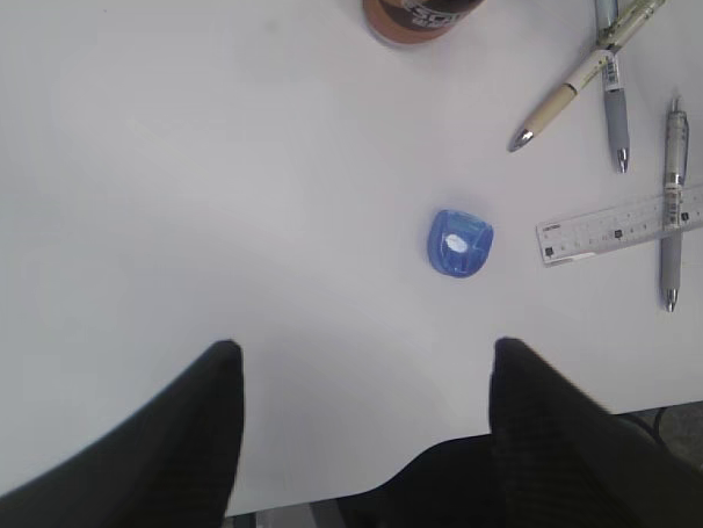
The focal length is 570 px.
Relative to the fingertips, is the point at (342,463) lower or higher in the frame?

lower

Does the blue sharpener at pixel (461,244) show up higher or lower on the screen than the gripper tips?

higher

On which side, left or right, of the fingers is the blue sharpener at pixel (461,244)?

right

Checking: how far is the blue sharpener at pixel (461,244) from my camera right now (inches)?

approximately 13.8in

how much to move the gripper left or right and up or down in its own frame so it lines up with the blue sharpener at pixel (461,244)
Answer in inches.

right by 2.3in; down by 2.4in

